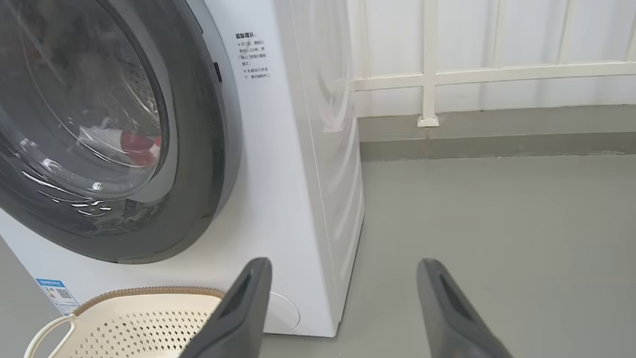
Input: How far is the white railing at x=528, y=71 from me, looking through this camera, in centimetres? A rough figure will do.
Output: Around 107 centimetres.
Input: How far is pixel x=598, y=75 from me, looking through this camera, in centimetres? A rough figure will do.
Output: Around 103 centimetres.
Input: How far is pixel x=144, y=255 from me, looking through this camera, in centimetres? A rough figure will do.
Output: Around 51 centimetres.
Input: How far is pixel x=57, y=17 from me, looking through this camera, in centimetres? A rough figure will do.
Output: Around 45 centimetres.
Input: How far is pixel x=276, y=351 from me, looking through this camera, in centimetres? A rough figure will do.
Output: Around 59 centimetres.
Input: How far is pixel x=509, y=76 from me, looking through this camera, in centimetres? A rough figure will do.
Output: Around 108 centimetres.
